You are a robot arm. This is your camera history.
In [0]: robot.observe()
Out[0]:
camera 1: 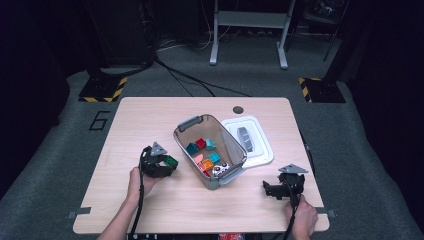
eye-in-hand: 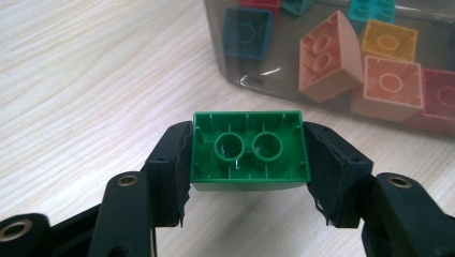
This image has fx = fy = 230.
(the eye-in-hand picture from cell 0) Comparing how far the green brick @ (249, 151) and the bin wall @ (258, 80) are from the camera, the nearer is the green brick.
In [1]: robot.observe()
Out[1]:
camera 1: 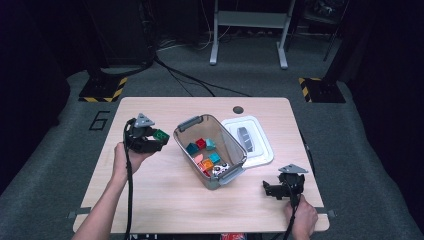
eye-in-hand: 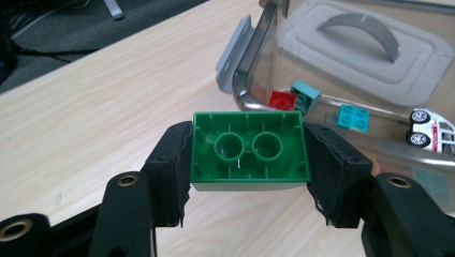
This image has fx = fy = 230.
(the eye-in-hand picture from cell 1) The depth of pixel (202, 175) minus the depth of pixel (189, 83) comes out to -25.9 centimetres.
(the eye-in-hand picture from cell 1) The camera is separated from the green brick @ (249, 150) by 9.0 centimetres.
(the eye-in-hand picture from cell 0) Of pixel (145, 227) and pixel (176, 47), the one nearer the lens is pixel (145, 227).
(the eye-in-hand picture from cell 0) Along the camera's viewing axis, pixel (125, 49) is 19.3 centimetres out.
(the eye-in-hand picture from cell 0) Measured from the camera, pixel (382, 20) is 16.5 centimetres away.
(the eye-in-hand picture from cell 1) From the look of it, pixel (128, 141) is 29.9 centimetres from the camera.
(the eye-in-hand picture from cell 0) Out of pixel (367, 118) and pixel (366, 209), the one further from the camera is pixel (367, 118).
